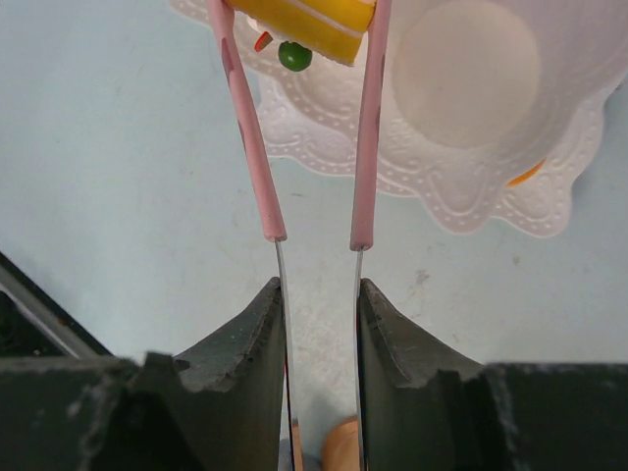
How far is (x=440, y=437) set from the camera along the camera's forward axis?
48 mm

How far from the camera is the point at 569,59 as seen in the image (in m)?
0.167

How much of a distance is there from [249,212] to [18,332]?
0.311 metres

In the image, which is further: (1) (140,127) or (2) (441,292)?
(1) (140,127)

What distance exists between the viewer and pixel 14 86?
1.450ft

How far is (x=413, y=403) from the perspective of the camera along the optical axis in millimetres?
49

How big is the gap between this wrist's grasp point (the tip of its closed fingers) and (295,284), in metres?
0.223

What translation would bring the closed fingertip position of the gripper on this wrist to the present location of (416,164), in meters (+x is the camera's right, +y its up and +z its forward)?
(0.045, 0.051, 0.044)

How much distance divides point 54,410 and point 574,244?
0.337 m

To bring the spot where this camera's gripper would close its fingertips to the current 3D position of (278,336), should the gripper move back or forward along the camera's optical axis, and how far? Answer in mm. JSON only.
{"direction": "back", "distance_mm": 41}

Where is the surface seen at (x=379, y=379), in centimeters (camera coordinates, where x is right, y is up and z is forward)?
(1.2, -2.7, 7.8)

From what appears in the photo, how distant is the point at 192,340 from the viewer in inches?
16.19

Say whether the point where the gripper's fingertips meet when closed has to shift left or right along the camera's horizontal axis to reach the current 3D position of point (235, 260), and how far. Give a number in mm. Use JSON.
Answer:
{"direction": "left", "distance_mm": 73}

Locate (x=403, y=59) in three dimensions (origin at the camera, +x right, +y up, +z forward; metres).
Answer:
(0.037, 0.072, 0.172)

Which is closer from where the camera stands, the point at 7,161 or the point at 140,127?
the point at 140,127

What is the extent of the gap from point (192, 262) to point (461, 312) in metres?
0.243

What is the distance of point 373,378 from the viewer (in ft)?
0.285

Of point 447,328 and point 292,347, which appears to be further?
point 292,347

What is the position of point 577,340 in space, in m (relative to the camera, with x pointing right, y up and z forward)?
(0.195, -0.077, 0.305)

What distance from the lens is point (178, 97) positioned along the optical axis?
382 millimetres

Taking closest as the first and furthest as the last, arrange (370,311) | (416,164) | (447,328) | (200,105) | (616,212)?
1. (370,311)
2. (416,164)
3. (616,212)
4. (447,328)
5. (200,105)

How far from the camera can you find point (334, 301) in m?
0.361

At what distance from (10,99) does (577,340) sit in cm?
57.7

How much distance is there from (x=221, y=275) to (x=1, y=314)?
27.5 cm

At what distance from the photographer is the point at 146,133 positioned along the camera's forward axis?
39.7 cm

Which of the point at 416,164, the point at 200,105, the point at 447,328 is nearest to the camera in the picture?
the point at 416,164

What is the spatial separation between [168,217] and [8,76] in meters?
0.239
